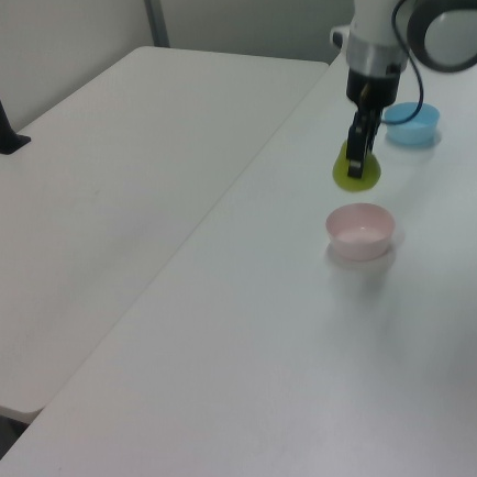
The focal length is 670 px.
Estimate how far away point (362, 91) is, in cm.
94.6
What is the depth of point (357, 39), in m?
0.90
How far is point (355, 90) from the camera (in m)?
0.95
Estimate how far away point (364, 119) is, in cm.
96.9
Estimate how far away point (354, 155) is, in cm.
98.4
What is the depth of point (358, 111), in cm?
96.5
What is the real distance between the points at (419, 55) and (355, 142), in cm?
18.7
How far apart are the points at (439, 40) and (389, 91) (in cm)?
17.3
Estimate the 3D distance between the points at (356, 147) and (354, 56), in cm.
13.0
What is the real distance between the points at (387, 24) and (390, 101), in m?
0.12
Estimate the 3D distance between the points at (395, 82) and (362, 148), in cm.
10.4
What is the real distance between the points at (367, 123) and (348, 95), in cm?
4.9
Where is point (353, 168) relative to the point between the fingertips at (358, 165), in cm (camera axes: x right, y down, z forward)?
-1.1, 0.9, -4.7
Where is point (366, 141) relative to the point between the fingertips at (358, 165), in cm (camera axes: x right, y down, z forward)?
0.7, -3.1, -6.9
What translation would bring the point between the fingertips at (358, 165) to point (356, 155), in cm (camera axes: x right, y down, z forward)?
-0.8, -0.9, -7.8
